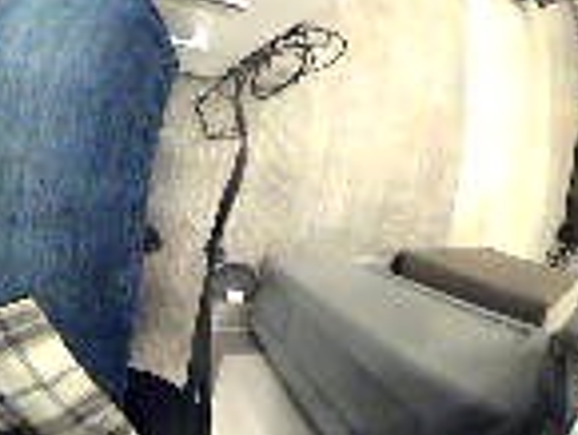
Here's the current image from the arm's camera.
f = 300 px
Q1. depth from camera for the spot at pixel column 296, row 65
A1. Around 73.9 cm.

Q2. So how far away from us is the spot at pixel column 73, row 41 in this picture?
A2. 10.9 cm, roughly.

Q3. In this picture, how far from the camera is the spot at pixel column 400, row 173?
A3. It's about 97.8 cm away.

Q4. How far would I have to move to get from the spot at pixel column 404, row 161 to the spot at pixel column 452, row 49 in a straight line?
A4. Best guess: 54.2 cm.

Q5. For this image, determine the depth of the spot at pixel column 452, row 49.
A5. Somewhere near 102.3 cm.

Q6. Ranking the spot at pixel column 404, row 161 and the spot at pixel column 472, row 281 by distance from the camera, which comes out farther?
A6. The spot at pixel column 404, row 161 is the more distant one.

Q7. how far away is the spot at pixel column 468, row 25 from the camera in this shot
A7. About 105.9 cm from the camera.

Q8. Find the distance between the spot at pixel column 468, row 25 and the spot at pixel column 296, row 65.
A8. About 93.8 cm apart.

